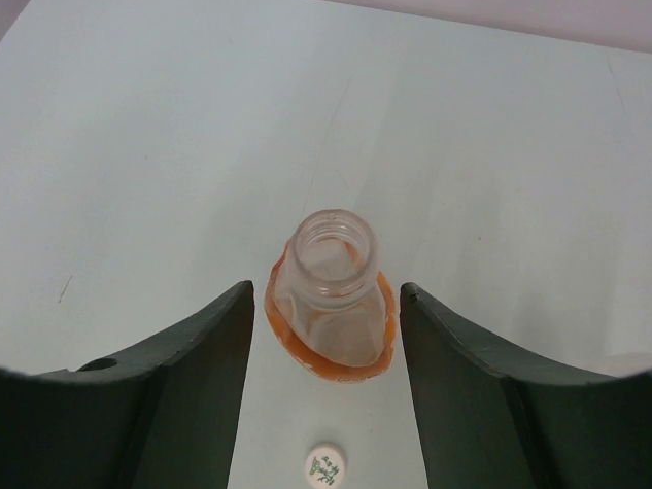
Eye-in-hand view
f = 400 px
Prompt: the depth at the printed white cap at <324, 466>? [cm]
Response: 28.9cm.

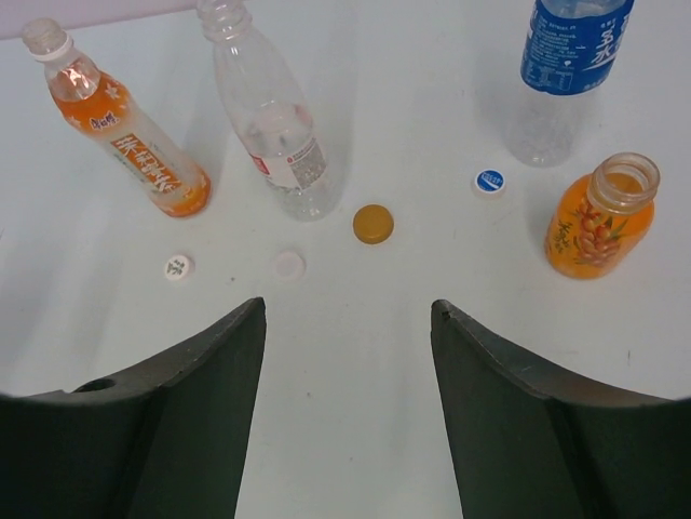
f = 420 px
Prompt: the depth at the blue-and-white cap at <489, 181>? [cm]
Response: 41.1cm.

